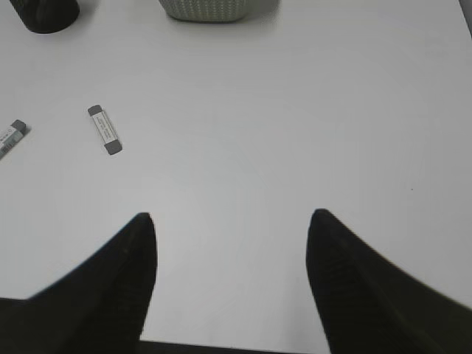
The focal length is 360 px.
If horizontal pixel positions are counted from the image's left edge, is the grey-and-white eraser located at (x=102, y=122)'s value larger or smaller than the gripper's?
Smaller
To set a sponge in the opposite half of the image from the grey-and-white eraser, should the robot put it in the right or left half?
Right
